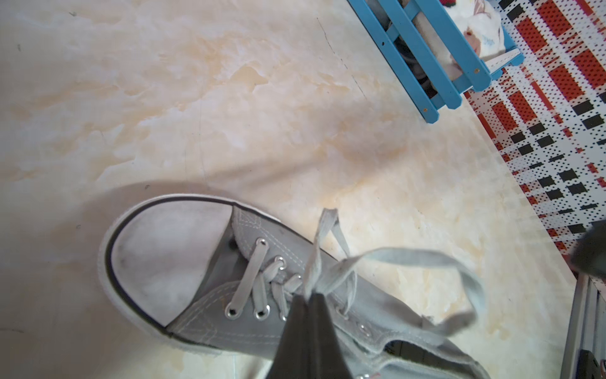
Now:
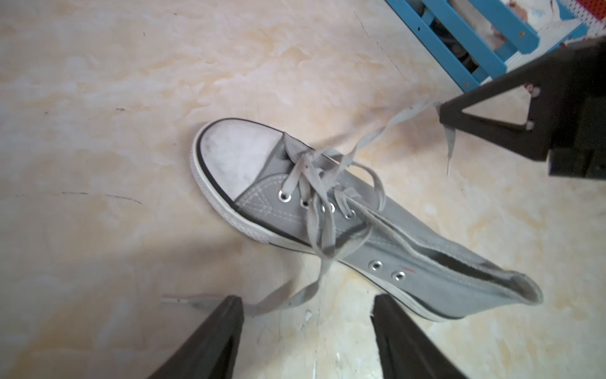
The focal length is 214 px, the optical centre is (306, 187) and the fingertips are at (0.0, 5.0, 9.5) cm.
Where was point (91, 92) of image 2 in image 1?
out of view
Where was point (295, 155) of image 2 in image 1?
[248, 247]
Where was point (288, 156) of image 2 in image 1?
[237, 248]
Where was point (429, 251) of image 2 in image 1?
[392, 343]
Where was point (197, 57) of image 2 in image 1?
[112, 86]
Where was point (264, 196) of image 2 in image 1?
[207, 317]
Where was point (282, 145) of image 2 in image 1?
[229, 233]
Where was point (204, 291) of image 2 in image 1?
out of view
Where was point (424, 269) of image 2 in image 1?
[387, 368]
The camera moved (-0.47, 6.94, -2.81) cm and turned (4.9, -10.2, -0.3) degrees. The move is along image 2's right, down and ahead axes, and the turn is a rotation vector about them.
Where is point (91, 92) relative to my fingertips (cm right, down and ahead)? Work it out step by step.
In image 1: out of view, so can't triangulate
Depth by eye ≈ 17.9 cm
Right of the camera ≈ -18.1 cm
Down from the camera ≈ -7.5 cm
Offset = (right, down, depth) - fingertips = (-18.1, -7.5, 17.9) - (0.0, 5.0, 9.5) = (-18.1, -12.5, 8.4) cm
Between the fingers? no
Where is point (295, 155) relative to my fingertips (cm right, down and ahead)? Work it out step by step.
In image 1: (248, 247)
Lens distortion: small
Without the rotation = (248, 247) rotated by (-4.9, 10.2, 0.3) degrees = (286, 265)
Parallax in y = 265 - 155 = 110 px
Pixels from centre = 265 - 187 = 78 px
Depth = (focal length · move down - pixels from centre · move ahead) / parallax = (214 · 6.94 - 78 · (-2.81)) / 110 = (1485.16 - (-219.18)) / 110 = 1704.34 / 110 = 15.5 cm
Right of the camera ≈ -0.8 cm
Down from the camera ≈ -2.1 cm
Offset = (right, down, depth) - fingertips = (-0.8, -2.1, 15.5) - (0.0, 5.0, 9.5) = (-0.8, -7.1, 6.0) cm
Between the fingers? no
